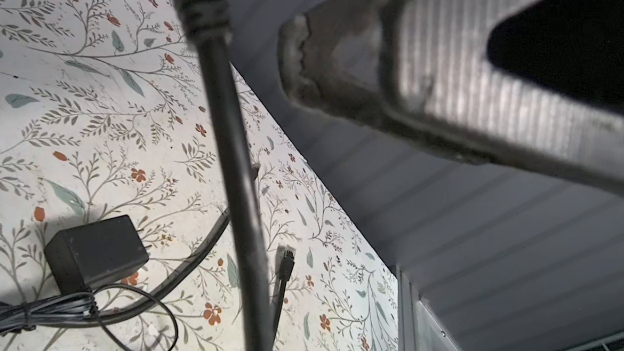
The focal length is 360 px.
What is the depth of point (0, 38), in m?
0.28
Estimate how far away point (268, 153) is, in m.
0.53
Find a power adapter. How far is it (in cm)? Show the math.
Pixel: (97, 253)
Opposite edges: (84, 225), (107, 283)
Apparent span = √((107 - 84)² + (283 - 225)²) = 62 px
Actual span ≈ 3.6 cm
Distance = focal length × actual span / apparent span = 360 × 3.6 / 62 = 20.9 cm
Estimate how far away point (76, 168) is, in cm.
26.8
